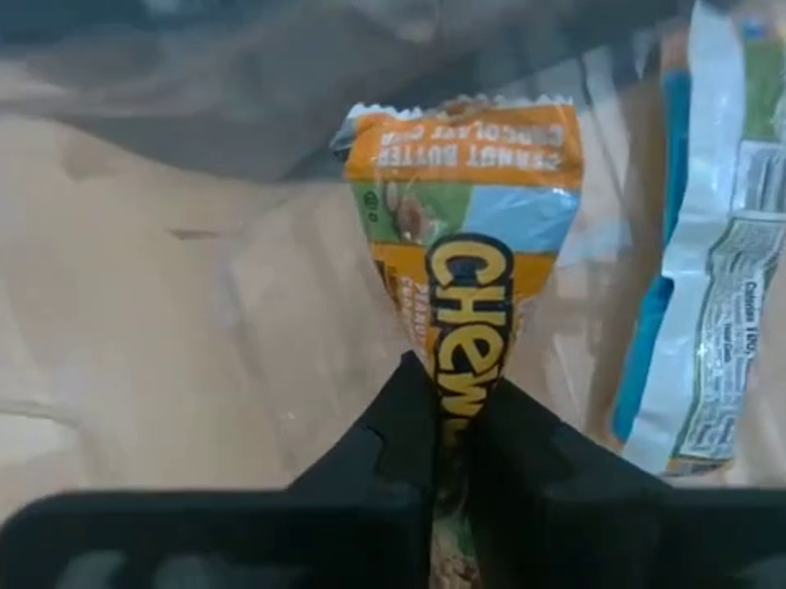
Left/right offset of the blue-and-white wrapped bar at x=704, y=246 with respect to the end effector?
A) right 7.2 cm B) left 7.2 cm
A
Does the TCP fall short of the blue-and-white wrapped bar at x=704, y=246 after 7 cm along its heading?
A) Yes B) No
B
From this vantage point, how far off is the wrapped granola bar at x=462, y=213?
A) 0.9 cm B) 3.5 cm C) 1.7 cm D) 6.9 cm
D
